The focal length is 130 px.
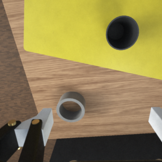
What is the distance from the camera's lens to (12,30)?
0.414 metres

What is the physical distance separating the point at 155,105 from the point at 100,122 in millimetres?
211

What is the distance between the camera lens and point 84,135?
0.552 meters

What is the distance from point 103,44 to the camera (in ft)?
1.322

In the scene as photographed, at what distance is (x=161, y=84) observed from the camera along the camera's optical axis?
435mm

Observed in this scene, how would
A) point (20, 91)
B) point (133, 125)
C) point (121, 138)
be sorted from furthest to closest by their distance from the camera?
1. point (20, 91)
2. point (121, 138)
3. point (133, 125)

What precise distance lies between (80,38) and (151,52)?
220 millimetres

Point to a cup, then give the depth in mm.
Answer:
(122, 32), 381 mm

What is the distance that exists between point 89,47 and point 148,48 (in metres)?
0.180

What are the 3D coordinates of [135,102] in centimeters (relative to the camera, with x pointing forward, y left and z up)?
(46.9, -19.5, -7.5)

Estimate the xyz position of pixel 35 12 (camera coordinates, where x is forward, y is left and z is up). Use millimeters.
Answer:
(387, 126, 194)

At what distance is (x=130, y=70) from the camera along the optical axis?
1.395 ft

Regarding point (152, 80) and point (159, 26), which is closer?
point (159, 26)

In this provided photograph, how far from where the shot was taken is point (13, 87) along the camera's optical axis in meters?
1.236

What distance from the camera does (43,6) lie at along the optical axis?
1.243 ft

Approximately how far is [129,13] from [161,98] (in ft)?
0.991

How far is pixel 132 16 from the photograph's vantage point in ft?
1.198

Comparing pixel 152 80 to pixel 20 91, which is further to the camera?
pixel 20 91
